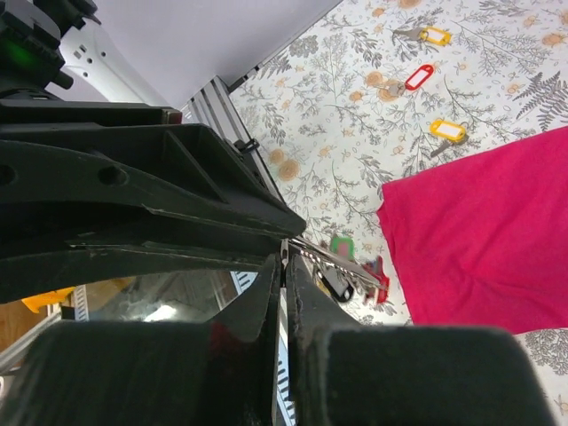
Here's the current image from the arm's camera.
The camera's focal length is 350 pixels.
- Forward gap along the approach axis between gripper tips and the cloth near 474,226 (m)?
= 0.167
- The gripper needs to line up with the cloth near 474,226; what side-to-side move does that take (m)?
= 0.217 to the right
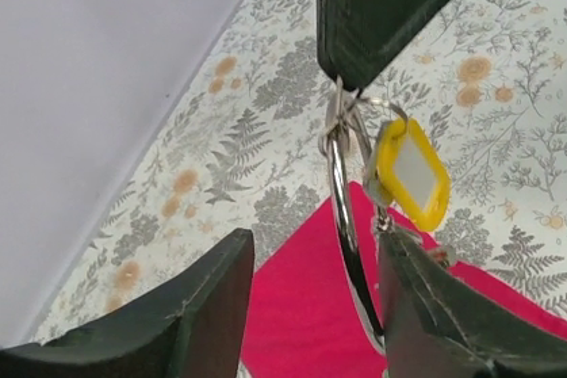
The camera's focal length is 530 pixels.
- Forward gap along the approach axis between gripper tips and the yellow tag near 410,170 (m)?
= 0.016
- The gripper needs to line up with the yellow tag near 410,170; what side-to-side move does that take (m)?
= 0.028 to the right
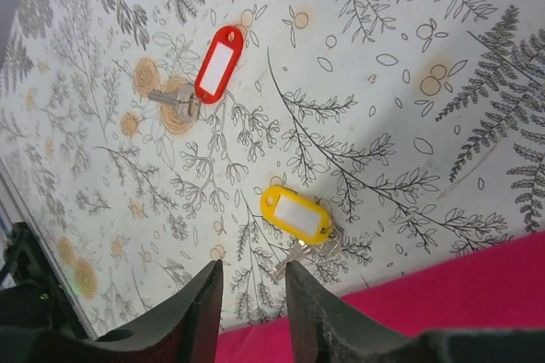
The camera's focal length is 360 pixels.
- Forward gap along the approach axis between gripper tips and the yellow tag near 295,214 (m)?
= 0.054
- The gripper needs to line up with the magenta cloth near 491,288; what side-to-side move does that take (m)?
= 0.099 to the right
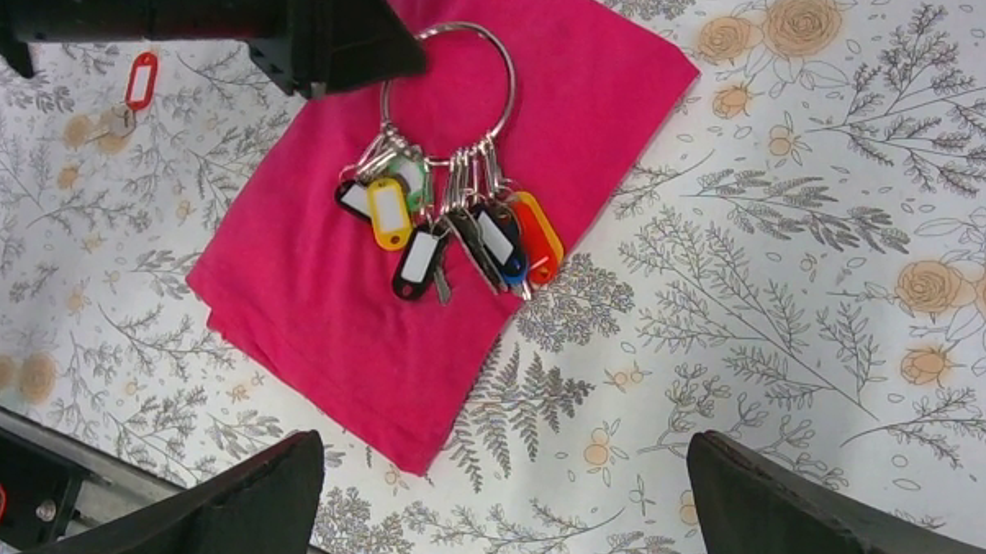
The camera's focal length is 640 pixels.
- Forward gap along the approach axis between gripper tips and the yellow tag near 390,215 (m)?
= 0.233
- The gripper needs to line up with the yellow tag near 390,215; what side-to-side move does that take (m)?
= 0.072 to the left
